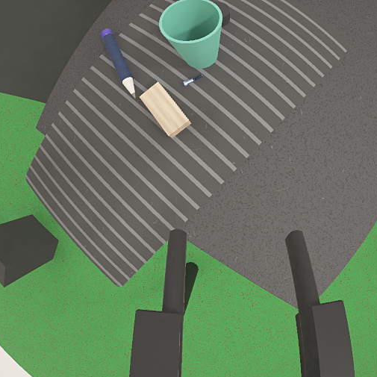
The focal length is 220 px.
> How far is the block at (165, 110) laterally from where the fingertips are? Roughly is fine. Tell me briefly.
For the block at (165, 110): 7 cm to the left.
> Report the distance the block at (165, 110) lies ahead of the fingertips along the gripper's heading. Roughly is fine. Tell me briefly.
18 cm.
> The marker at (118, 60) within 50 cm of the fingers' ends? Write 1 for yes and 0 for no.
1
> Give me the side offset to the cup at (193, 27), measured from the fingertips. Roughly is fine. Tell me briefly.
Just about 3 cm to the left.
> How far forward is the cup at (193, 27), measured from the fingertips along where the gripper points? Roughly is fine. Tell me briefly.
24 cm ahead.
